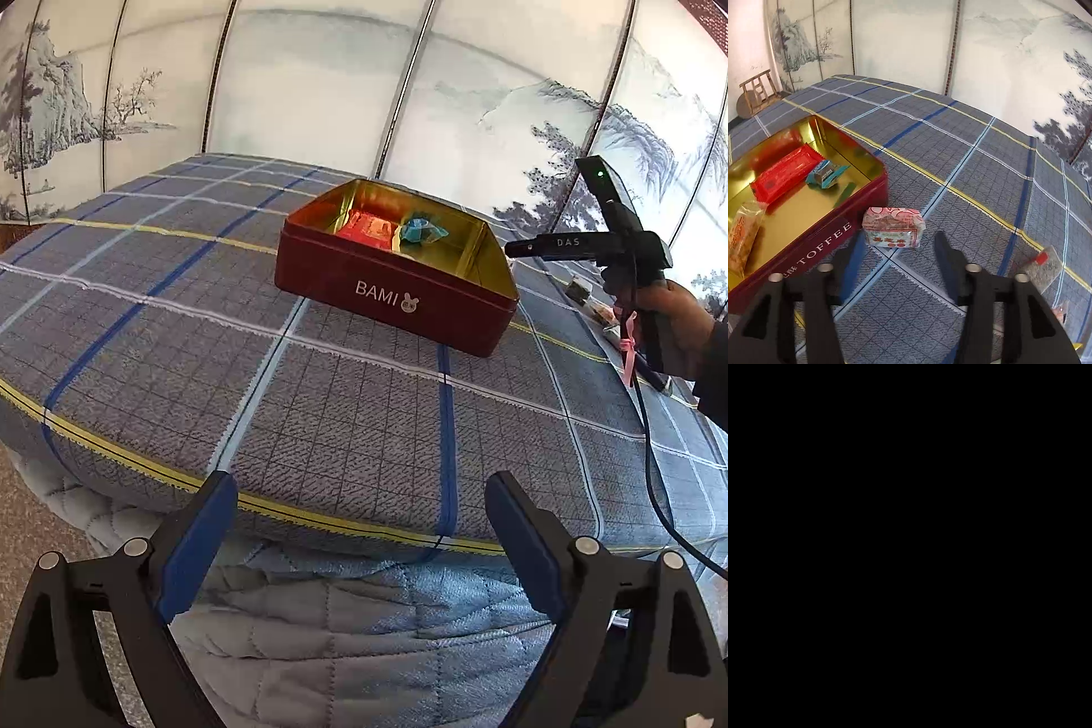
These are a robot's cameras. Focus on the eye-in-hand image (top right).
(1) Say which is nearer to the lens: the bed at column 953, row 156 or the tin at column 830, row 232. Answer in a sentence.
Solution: Comparing the bed at column 953, row 156 and the tin at column 830, row 232, the smaller distance from the camera belongs to the tin.
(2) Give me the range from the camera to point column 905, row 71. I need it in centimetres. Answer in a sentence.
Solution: Point column 905, row 71 sits 57.9 cm from the camera.
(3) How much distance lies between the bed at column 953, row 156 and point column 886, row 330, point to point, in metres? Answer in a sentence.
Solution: The Euclidean distance from the bed at column 953, row 156 to point column 886, row 330 measures 0.231 m.
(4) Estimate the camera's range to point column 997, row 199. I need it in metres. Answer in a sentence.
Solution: In this image, the depth of point column 997, row 199 is roughly 0.203 m.
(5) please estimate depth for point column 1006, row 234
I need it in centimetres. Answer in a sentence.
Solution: From where the picture was taken, point column 1006, row 234 is about 17.1 cm away.
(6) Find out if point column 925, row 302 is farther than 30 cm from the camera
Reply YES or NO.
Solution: NO
